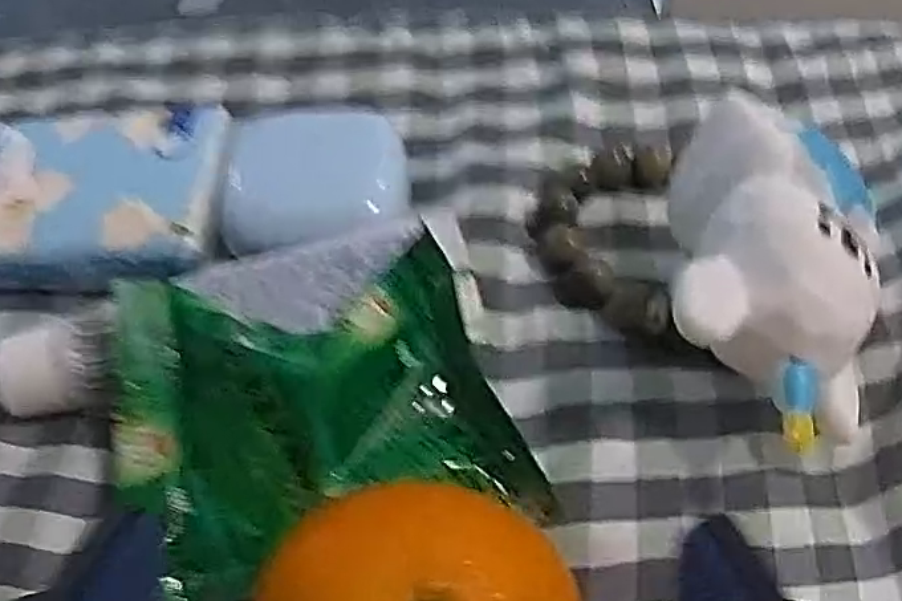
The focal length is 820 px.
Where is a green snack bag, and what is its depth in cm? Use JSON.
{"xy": [291, 393], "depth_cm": 15.6}
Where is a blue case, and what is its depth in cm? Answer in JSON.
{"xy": [313, 181], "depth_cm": 20.4}
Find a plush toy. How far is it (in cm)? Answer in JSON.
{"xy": [781, 247], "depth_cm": 14.7}
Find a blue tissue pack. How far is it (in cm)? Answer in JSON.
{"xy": [92, 207], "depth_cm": 19.7}
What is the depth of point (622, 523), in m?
0.16
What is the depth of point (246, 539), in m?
0.16
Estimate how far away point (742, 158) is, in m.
0.16
